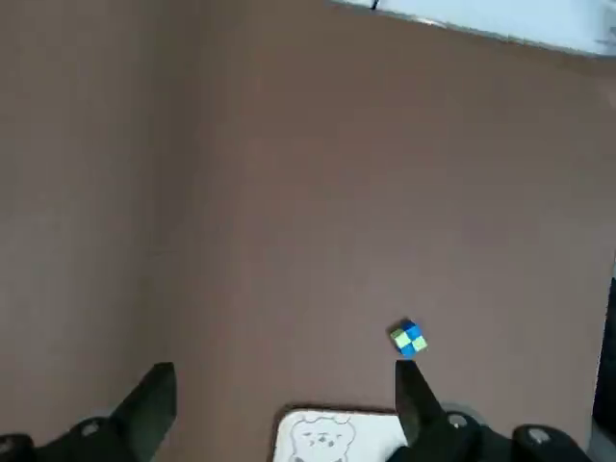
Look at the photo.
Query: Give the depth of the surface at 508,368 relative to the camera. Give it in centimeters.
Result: 61.8
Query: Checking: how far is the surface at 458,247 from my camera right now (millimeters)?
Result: 588
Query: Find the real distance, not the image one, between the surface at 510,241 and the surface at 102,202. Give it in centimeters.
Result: 61.7
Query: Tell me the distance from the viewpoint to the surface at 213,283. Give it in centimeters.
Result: 53.2
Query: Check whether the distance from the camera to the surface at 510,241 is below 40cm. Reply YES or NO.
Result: NO
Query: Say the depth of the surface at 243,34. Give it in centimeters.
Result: 51.5
